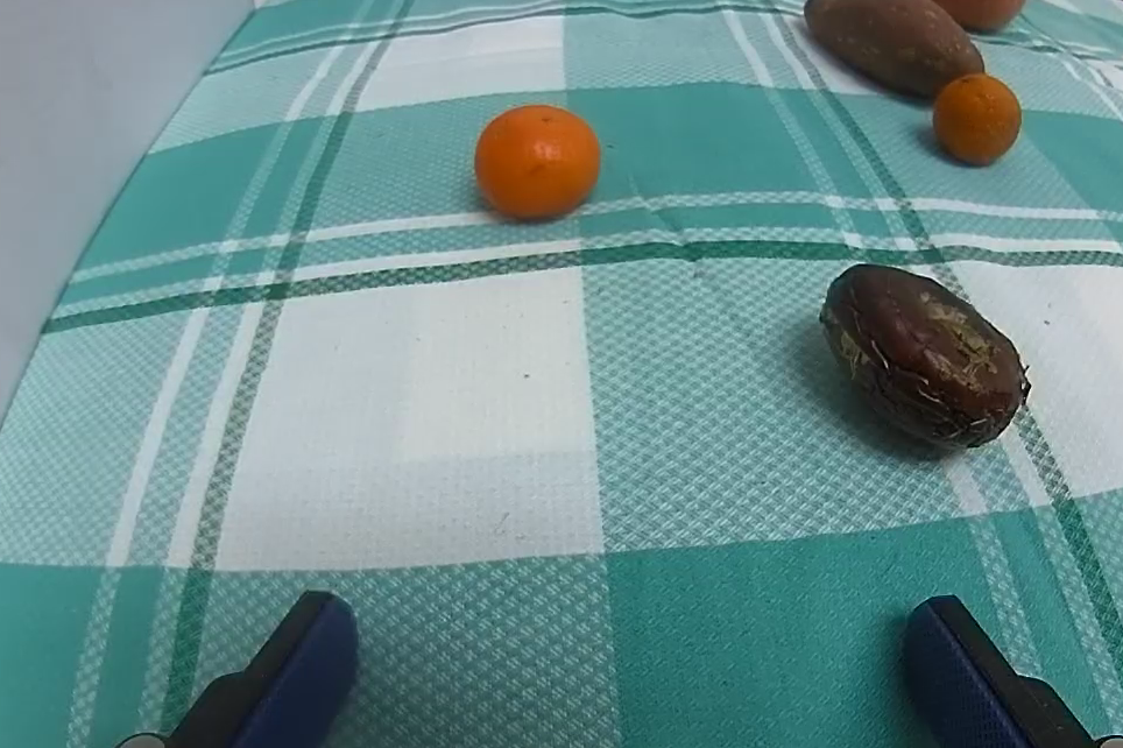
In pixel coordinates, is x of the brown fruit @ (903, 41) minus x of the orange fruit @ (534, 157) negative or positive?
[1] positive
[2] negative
[1] positive
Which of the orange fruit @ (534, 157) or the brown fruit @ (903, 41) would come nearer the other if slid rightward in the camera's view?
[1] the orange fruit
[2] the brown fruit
[1] the orange fruit
